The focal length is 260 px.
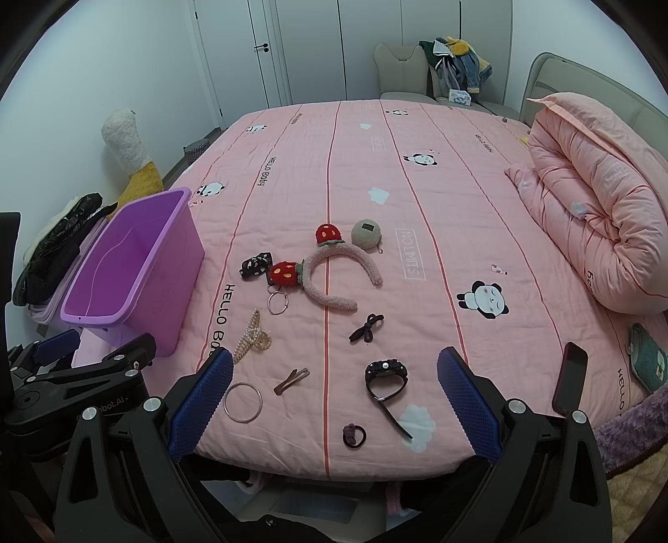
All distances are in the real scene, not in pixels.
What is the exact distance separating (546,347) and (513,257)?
0.247 m

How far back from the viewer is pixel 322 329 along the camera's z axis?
18.26 inches

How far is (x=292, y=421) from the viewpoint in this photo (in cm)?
36.7

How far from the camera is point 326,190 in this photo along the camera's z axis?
0.724 m

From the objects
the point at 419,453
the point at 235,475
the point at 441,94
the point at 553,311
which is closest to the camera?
the point at 419,453

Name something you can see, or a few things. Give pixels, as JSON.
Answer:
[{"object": "green pouch", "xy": [649, 361]}, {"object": "rolled pink quilt", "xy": [601, 217]}, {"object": "dark phone", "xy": [570, 384]}, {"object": "dark hair tie", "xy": [354, 435]}, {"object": "black bracelet", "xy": [386, 373]}]

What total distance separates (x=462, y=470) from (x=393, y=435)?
14.2 centimetres

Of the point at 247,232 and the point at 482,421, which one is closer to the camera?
the point at 482,421

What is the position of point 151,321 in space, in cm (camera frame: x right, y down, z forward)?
(-32.3, 6.4, 36.4)

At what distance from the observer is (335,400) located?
38.4 cm

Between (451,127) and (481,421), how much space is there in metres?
1.378

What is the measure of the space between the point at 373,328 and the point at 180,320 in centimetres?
39.7

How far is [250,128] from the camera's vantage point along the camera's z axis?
1138 millimetres

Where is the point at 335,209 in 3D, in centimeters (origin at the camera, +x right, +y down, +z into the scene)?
(0.0, -20.3, 66.6)

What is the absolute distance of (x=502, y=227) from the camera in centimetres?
59.6

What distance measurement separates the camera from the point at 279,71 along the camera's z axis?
6.745 ft

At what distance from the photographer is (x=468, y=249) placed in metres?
0.553

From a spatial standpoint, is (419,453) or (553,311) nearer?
(419,453)
